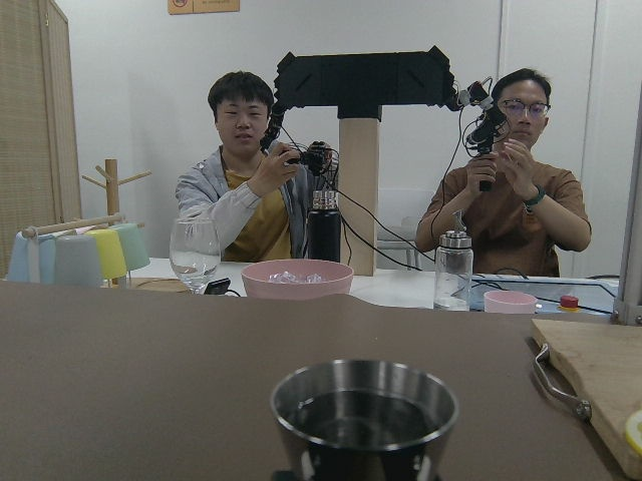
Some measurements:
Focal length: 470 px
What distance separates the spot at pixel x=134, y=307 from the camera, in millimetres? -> Around 573 millimetres
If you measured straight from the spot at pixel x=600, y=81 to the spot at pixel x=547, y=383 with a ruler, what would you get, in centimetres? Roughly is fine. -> Around 230 centimetres
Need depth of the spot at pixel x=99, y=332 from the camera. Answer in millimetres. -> Around 487 millimetres
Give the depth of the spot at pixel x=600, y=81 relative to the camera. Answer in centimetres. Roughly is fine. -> Around 217 centimetres
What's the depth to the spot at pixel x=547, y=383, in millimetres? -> Around 357 millimetres
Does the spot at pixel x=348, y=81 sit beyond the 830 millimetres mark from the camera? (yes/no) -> Yes
